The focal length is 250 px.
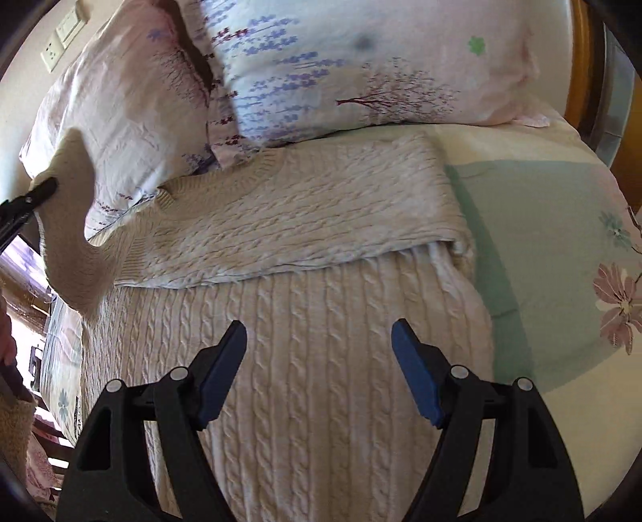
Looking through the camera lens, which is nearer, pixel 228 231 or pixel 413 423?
pixel 413 423

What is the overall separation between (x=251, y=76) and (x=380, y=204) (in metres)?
0.199

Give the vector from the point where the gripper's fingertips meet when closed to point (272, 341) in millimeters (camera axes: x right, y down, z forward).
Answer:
(-36, 18, 38)

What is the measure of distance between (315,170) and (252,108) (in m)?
0.115

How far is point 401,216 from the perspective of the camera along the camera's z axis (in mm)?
169

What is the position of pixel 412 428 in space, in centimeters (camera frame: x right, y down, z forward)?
(5.4, 9.6, 11.5)

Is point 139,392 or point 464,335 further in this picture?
point 464,335

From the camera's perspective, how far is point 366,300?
163mm

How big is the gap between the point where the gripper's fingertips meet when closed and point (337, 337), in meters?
0.031

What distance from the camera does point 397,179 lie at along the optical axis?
0.192 meters

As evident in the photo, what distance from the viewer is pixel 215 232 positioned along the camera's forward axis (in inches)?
8.90

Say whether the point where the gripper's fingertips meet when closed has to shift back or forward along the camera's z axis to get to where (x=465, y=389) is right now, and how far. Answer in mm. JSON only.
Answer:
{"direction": "back", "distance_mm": 64}

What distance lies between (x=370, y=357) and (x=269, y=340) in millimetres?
71

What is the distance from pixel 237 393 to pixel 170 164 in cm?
31.0

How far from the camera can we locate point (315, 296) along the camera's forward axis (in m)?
0.175

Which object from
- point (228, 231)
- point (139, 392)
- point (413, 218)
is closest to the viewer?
point (139, 392)

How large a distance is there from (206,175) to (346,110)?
0.657 feet

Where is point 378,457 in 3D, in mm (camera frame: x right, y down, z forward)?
(34, 115, 112)

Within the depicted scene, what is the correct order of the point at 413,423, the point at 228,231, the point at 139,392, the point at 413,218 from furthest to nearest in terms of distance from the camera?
the point at 228,231 → the point at 413,218 → the point at 413,423 → the point at 139,392

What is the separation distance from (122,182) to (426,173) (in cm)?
40.0

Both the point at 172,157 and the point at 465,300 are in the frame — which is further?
the point at 172,157

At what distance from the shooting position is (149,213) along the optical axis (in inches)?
11.22

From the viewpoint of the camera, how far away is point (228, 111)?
24.9 centimetres

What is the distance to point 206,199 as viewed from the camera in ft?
0.868

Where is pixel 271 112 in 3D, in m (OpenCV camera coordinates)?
(-0.058, -0.175, 0.240)

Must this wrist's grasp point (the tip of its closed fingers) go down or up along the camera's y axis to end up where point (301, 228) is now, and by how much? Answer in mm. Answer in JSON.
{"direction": "up", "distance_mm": 66}

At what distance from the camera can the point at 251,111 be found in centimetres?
23.8
